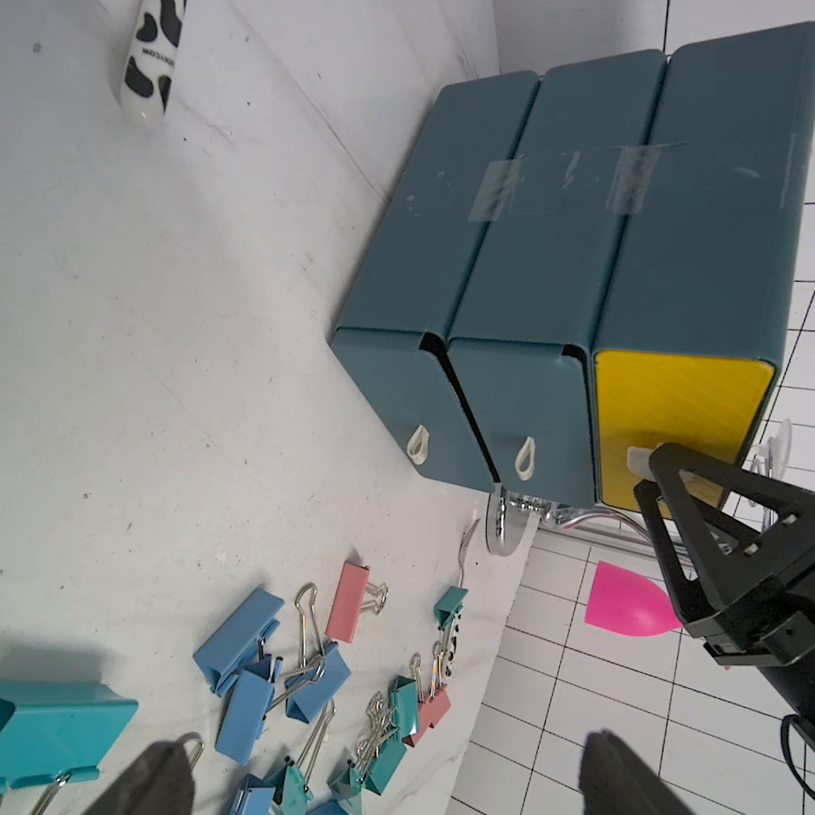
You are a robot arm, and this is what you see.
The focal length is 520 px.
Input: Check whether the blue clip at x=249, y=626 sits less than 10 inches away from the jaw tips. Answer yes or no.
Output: yes
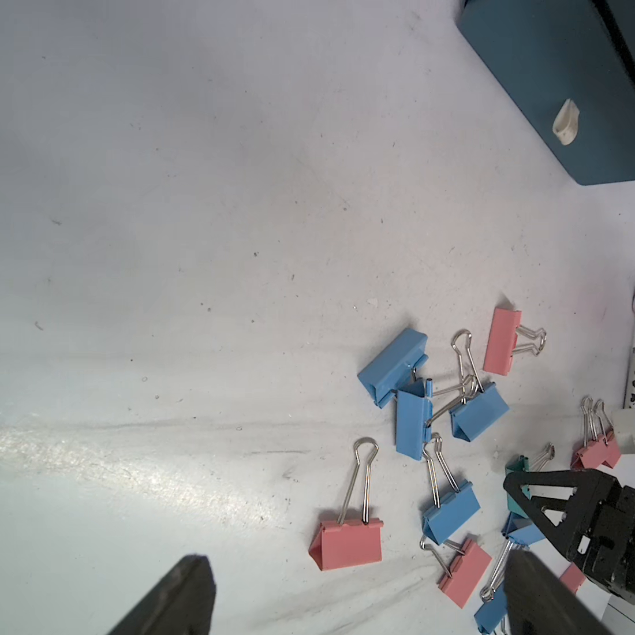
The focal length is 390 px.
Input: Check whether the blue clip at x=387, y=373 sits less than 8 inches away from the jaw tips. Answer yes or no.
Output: yes
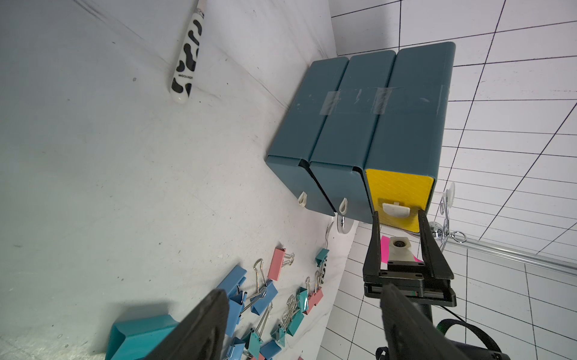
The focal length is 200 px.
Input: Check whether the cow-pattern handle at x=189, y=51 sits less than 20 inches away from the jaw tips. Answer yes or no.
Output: yes
